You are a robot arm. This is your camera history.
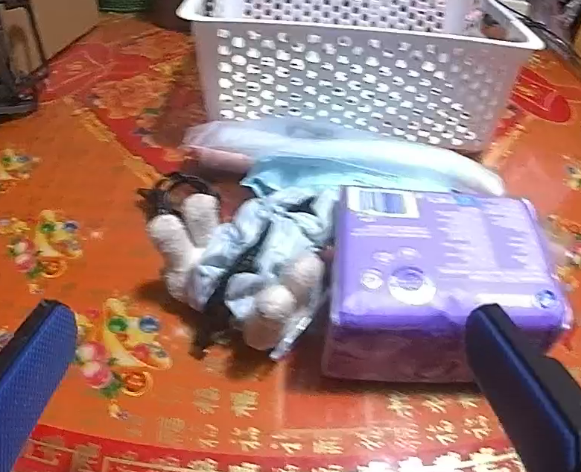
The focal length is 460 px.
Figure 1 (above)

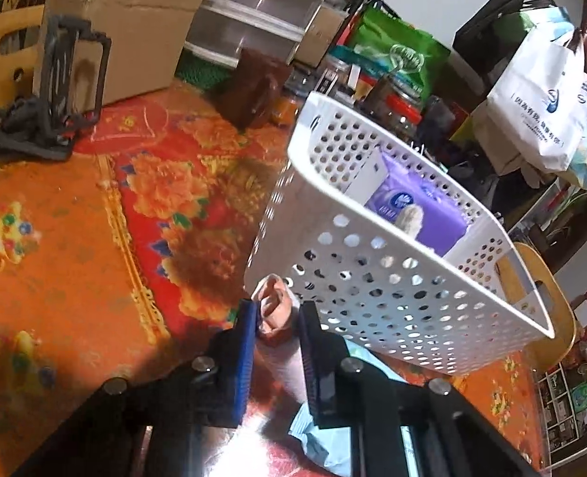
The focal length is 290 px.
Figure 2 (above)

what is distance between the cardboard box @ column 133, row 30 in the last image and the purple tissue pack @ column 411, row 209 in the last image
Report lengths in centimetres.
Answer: distance from the cardboard box @ column 133, row 30 in the last image to the purple tissue pack @ column 411, row 209 in the last image is roughly 36.2 centimetres
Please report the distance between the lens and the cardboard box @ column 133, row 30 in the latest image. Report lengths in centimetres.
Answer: Relative to the camera, the cardboard box @ column 133, row 30 in the latest image sits at a depth of 24.3 centimetres.
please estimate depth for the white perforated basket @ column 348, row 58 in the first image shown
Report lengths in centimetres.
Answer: The z-distance from the camera to the white perforated basket @ column 348, row 58 in the first image shown is 33.2 centimetres.
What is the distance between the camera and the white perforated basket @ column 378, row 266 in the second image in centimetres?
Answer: The camera is separated from the white perforated basket @ column 378, row 266 in the second image by 15.4 centimetres.
